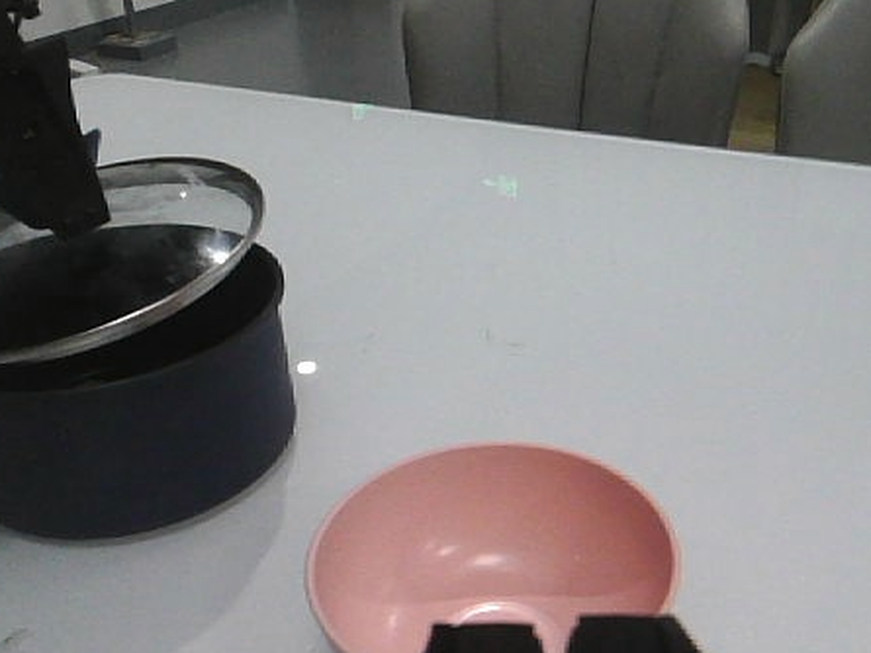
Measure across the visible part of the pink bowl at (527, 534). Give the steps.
True size ≈ 13.3 cm
Edge pixels: (309, 597), (672, 537)
Size in pixels = √((672 - 309)² + (597 - 537)²) = 368 px
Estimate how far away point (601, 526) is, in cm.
38.9
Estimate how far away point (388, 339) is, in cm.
59.7
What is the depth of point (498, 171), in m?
0.838
